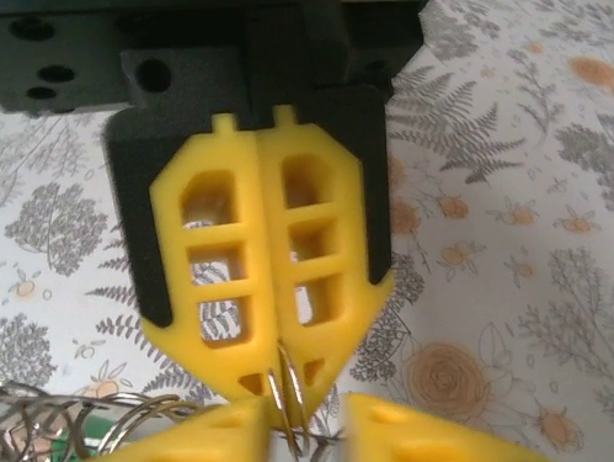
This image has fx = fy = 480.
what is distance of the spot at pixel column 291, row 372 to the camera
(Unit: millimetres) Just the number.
96

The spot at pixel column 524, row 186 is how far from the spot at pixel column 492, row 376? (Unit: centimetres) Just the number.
14.3

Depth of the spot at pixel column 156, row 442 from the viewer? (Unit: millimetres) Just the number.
71

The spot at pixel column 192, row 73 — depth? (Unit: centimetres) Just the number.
8.6

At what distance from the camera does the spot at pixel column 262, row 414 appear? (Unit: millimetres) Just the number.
81

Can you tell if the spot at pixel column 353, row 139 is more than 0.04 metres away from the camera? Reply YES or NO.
YES.

